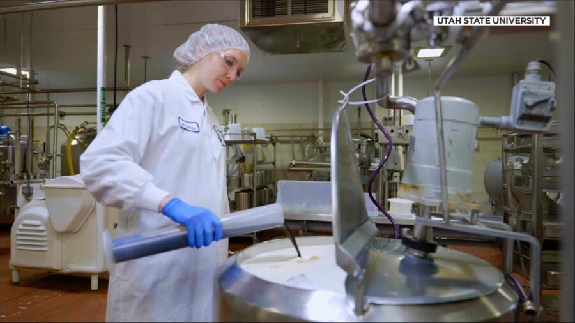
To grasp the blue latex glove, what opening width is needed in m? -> 0.11 metres.
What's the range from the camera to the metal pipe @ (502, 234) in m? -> 1.02 metres.
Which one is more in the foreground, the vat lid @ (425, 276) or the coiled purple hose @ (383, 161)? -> The vat lid.
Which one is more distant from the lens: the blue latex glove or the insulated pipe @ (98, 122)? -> The insulated pipe.
